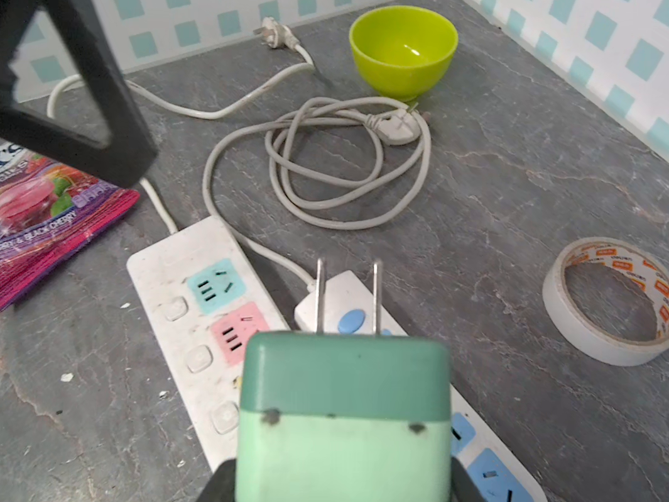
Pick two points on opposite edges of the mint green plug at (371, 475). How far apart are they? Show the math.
Real span ≈ 4.3 cm
Endpoints: (237, 470), (449, 478)
Apparent span = √((449 − 237)² + (478 − 470)²) = 212 px
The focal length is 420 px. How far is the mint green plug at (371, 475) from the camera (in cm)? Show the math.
Distance = focal length × real span ÷ apparent span = 420 × 4.3 ÷ 212 = 8.5 cm
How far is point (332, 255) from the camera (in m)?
0.358
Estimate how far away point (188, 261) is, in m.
0.319
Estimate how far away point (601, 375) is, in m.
0.299
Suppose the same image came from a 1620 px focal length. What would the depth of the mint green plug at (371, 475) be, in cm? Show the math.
Distance = focal length × real span ÷ apparent span = 1620 × 4.3 ÷ 212 = 32.9 cm
